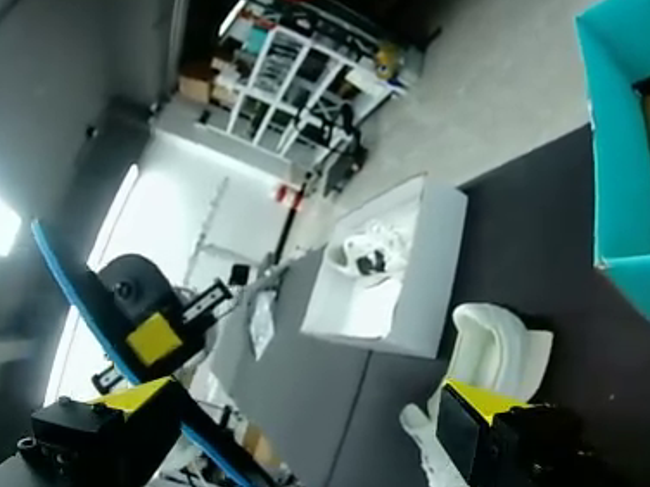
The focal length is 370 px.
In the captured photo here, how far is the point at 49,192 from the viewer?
146.95 inches

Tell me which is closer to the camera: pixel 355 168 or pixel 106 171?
pixel 355 168

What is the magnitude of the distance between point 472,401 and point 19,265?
16.976 ft

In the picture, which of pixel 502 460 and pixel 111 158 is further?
pixel 111 158

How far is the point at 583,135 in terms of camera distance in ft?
1.32

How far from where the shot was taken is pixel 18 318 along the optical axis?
3.62 m

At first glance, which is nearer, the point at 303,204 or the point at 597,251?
the point at 597,251

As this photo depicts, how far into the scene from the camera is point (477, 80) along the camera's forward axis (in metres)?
2.20

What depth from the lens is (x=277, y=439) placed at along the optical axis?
38.06 inches

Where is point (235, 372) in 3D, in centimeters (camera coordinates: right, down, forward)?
(-47.0, 68.2, 182.0)

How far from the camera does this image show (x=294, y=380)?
3.386ft

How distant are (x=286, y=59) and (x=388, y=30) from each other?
1.09 m

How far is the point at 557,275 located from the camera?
0.38 m

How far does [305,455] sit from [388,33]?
3.62 metres

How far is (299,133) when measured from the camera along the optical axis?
177.61 inches

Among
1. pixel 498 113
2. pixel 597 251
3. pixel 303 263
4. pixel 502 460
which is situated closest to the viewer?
pixel 502 460

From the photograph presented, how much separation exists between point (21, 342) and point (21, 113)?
9.166 ft

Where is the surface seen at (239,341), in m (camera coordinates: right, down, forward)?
(-0.497, 0.567, 2.040)

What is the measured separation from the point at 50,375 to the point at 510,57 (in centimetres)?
600.7

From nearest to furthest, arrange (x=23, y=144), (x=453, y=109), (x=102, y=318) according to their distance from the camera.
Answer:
(x=102, y=318), (x=453, y=109), (x=23, y=144)

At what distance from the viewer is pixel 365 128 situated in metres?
4.08

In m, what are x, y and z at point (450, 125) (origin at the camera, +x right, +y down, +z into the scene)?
(0.880, -0.833, 2.375)

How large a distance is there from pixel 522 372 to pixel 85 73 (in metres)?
4.74
